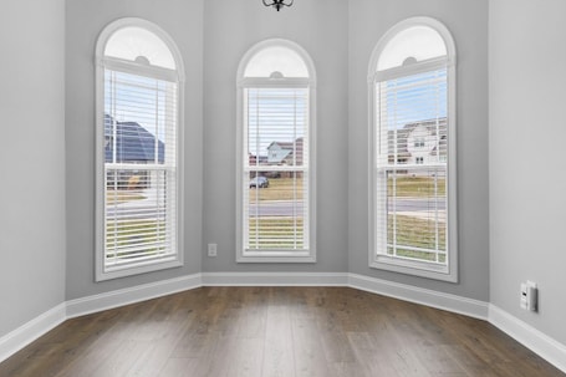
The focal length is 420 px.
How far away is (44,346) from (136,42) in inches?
106

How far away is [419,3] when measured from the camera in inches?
150

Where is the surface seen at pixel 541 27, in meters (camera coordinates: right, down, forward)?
(1.69, -1.05, 2.76)

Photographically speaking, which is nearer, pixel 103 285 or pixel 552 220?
pixel 552 220

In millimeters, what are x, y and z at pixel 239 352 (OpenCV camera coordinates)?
(-283, 1059, 2758)

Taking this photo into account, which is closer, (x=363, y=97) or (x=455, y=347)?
(x=455, y=347)

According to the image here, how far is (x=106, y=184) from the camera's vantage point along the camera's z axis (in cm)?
366

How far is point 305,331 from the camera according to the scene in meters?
3.14

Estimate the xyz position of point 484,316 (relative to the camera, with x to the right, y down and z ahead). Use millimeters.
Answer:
(1617, 1027, 3450)

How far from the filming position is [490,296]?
3424 millimetres

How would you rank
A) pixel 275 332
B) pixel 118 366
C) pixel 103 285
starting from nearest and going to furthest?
pixel 118 366, pixel 275 332, pixel 103 285

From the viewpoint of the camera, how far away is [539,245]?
9.28ft

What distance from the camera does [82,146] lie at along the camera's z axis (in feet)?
11.4

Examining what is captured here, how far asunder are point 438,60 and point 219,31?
2.16 meters

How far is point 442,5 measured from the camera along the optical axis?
3650mm

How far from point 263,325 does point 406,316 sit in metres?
1.18

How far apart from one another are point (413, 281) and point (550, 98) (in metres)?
1.94

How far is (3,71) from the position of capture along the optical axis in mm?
2667

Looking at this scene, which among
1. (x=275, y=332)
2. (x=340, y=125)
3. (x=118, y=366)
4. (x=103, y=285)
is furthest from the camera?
(x=340, y=125)

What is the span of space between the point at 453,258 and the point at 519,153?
1.05 m

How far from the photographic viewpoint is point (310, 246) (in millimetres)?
4405

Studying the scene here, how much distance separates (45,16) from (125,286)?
2.31 meters

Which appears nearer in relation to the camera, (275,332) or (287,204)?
(275,332)
